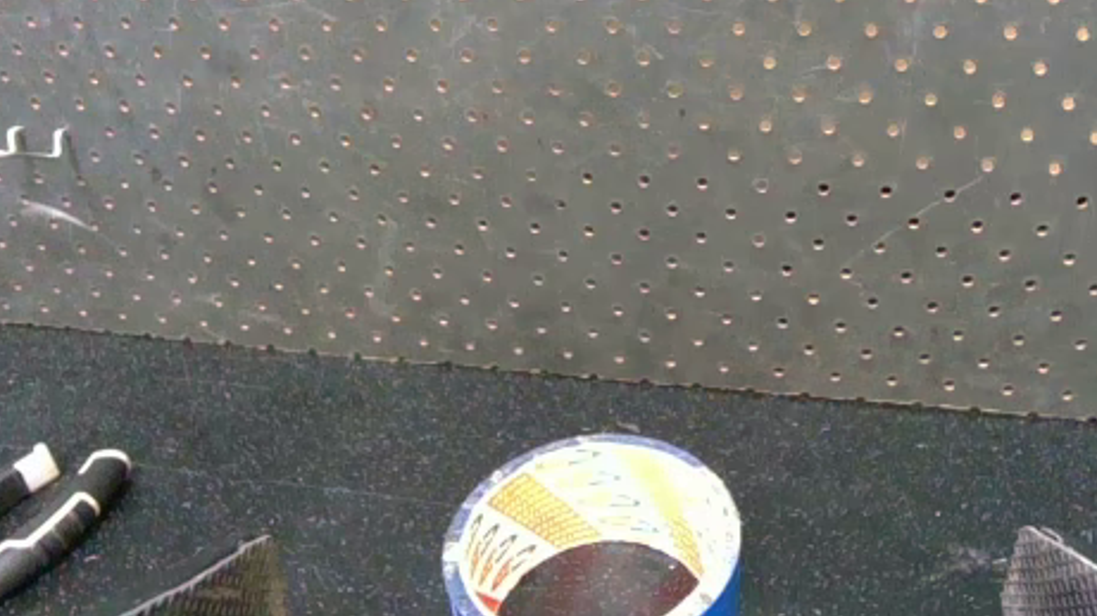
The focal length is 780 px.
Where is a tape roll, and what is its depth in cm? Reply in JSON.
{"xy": [593, 533], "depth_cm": 28.6}
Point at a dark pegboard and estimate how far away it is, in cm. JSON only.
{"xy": [938, 141], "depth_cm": 31.1}
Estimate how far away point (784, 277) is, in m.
0.35
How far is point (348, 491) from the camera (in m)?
0.33
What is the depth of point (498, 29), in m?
0.33
